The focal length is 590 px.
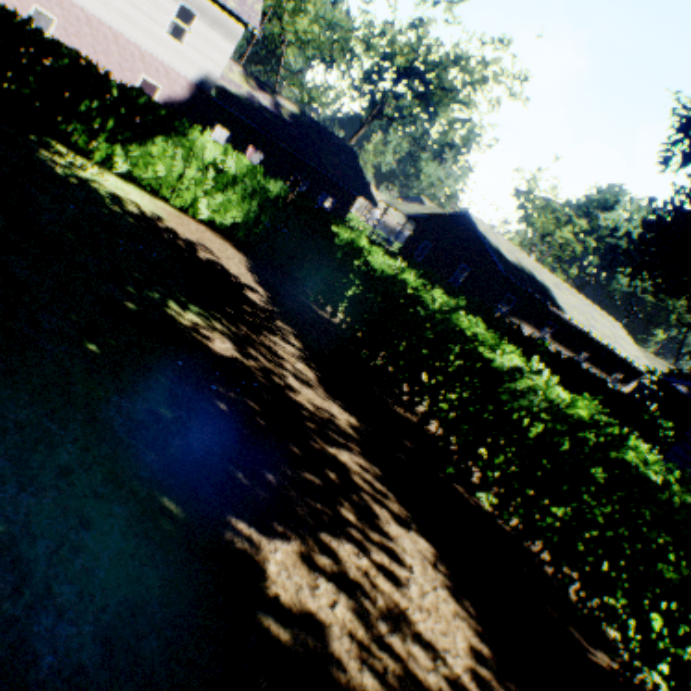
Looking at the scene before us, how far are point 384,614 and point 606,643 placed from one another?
13.9 feet

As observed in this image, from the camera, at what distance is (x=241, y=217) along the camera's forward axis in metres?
17.2

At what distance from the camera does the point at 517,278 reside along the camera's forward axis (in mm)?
40409

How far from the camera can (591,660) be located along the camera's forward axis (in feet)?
24.1

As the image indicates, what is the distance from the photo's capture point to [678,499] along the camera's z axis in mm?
7285

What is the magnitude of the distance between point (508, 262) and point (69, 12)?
98.4 ft

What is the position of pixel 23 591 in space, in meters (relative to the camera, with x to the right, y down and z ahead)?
(-1.86, 1.42, 3.18)

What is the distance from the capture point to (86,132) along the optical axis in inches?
575

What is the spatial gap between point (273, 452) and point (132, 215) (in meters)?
8.33

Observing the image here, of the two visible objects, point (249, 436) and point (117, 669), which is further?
point (249, 436)

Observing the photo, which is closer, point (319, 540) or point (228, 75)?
point (319, 540)

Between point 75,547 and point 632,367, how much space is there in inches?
2125

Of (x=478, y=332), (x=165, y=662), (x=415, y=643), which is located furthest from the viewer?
(x=478, y=332)

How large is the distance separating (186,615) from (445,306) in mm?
9210

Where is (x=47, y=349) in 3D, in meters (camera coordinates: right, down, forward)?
(-3.02, 0.03, 5.64)

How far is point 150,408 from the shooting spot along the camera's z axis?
19.5 ft

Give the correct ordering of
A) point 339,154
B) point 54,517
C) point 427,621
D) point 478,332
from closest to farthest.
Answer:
point 54,517 → point 427,621 → point 478,332 → point 339,154

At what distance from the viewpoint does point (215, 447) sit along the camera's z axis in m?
6.08

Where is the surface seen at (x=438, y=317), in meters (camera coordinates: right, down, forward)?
(1.68, -0.53, 11.57)

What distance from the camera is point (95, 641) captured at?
3.22 metres

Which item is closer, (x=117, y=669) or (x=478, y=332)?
(x=117, y=669)

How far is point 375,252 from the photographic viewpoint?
1493cm

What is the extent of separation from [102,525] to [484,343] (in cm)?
784
